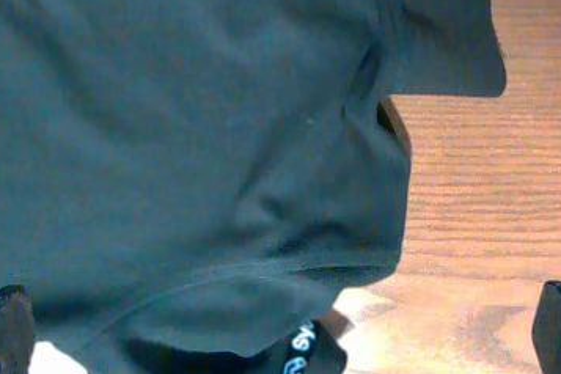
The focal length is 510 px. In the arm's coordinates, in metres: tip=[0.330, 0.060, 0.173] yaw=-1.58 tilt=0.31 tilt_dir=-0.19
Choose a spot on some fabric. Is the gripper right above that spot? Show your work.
Fabric: pixel (104, 41)
Going straight down, the gripper lands at: (261, 162)
Gap right in the image ~ -0.082 m
Gap up in the image ~ 0.064 m
Image right, in the arm's axes = (cos(yaw), sin(yaw)) = (cos(-1.58), sin(-1.58)) = (-0.009, -1.000)
Image up, in the arm's axes = (-sin(yaw), cos(yaw)) = (1.000, -0.009)
Move = gap right * image right + gap up * image up = -0.082 * (-0.009, -1.000) + 0.064 * (1.000, -0.009) = (0.065, 0.081) m
Target = tip + move = (0.330, 0.060) + (0.065, 0.081) = (0.395, 0.141) m
Length of the move = sqrt(0.065**2 + 0.081**2) = 0.104 m
Lined up (within 0.02 m)? 0.104 >= 0.02, so no
